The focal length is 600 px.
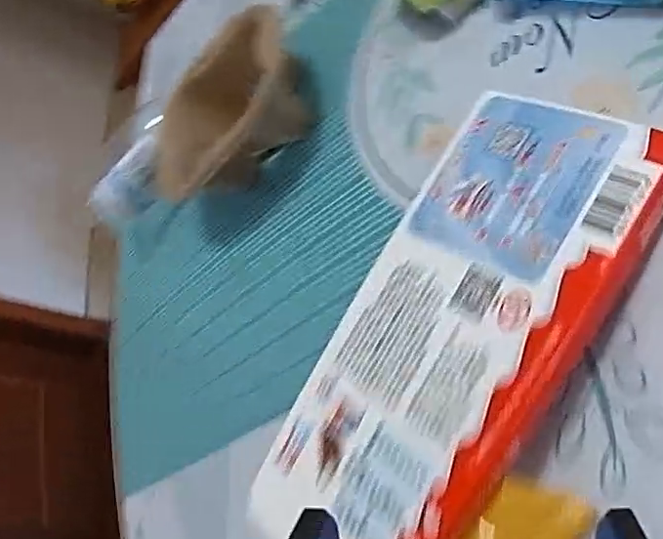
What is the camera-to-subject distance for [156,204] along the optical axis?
1.379ft

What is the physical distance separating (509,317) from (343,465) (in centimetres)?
7.0

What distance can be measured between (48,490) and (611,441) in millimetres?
2123

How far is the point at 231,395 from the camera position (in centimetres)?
29.2

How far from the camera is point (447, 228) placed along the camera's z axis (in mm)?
194

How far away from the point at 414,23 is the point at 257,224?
129 mm

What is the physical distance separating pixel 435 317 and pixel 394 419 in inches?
1.32

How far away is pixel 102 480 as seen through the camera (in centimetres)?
197.0

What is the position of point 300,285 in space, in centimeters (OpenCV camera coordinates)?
(-1.4, 0.7, 27.6)

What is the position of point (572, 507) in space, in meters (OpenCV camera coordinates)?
(0.065, 0.065, 0.144)

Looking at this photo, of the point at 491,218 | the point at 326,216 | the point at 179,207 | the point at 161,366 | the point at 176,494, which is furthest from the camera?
the point at 179,207

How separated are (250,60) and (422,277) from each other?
0.192m

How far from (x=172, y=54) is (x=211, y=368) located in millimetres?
328

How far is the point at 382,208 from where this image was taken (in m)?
0.251

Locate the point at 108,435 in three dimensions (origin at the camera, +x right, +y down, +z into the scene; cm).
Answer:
(-85.9, 58.0, 207.6)

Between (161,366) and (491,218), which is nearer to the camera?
(491,218)

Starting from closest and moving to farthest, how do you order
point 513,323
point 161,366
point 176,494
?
point 513,323 → point 176,494 → point 161,366

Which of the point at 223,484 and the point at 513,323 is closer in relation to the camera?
the point at 513,323

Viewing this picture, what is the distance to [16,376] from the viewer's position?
1954 millimetres

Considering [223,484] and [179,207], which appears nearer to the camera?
[223,484]

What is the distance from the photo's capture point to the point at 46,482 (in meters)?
1.844

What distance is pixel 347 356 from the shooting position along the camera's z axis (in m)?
0.200

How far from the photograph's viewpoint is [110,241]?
231.9 cm
